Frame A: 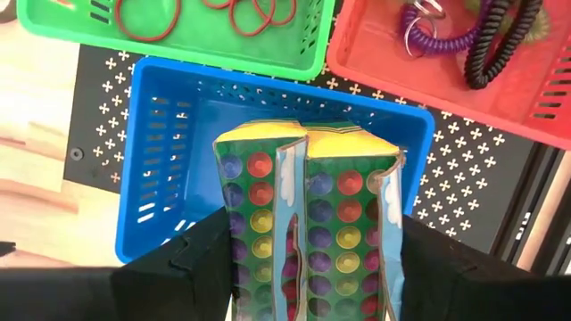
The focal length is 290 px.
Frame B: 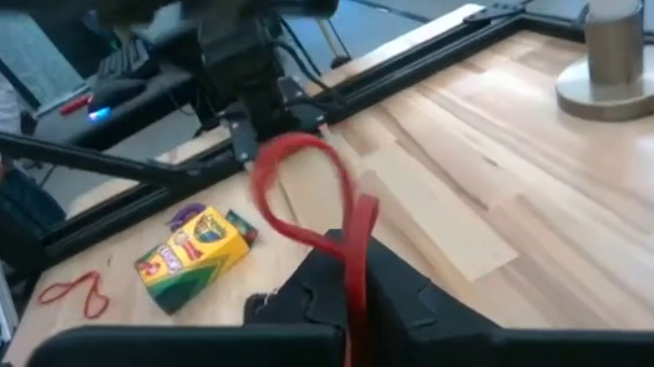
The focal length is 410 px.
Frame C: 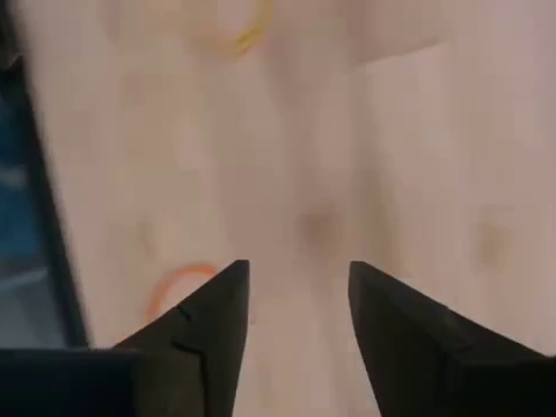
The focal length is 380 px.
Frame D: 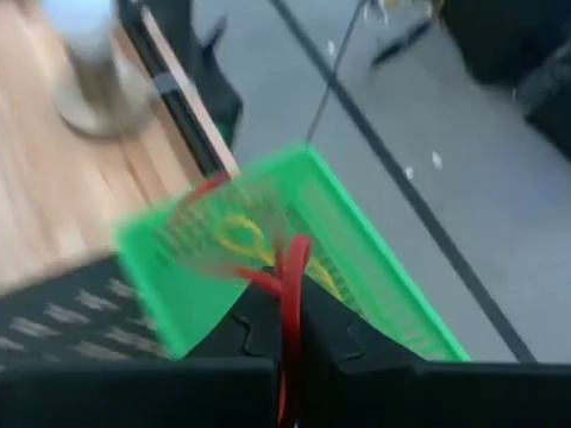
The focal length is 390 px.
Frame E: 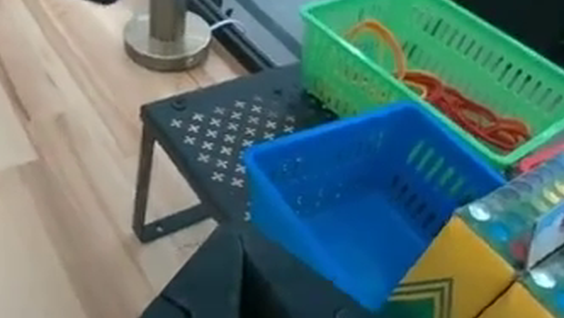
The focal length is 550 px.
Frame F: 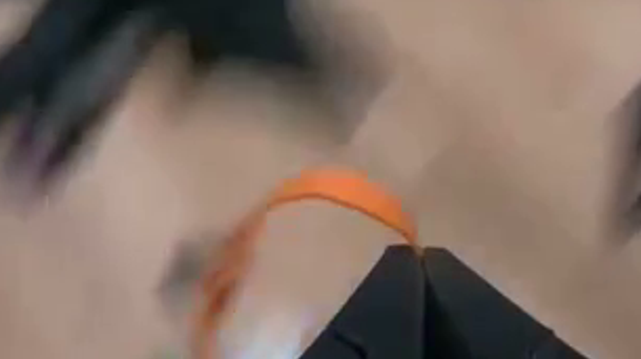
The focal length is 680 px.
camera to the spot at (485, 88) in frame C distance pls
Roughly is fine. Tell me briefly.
21 centimeters, roughly.

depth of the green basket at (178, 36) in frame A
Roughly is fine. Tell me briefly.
I'd estimate 19 centimeters.

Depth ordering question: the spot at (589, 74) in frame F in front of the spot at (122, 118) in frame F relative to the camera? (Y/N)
Y.

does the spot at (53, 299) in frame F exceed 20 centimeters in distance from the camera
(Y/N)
Y.

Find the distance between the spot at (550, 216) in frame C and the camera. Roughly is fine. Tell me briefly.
The depth is 21 centimeters.

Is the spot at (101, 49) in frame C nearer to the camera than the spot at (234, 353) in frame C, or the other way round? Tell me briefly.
The spot at (234, 353) in frame C is closest.

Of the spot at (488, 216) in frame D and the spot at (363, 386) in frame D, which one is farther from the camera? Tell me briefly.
The spot at (488, 216) in frame D is deeper.

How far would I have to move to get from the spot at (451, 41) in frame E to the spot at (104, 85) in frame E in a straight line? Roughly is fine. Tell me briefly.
Looks like 33 centimeters.

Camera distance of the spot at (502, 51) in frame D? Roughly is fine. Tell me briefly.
Roughly 190 centimeters from the viewpoint.

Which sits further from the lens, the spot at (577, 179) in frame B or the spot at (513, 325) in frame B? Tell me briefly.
The farther one is the spot at (577, 179) in frame B.

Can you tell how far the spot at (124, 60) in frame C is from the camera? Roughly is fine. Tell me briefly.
23 centimeters or so.

